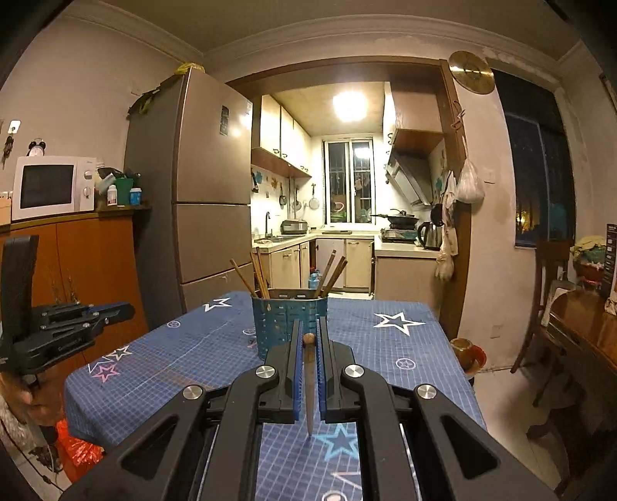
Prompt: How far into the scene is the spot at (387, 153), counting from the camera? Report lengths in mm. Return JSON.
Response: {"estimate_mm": 2253}

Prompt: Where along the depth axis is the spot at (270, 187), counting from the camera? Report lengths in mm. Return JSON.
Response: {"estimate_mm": 3017}

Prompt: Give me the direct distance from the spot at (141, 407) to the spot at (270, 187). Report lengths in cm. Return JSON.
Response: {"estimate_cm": 301.7}

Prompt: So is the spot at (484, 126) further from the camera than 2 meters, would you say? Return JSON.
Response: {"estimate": false}

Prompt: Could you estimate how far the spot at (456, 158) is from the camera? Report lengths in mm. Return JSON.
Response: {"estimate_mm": 1152}

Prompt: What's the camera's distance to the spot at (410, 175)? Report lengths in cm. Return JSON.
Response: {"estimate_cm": 198.0}

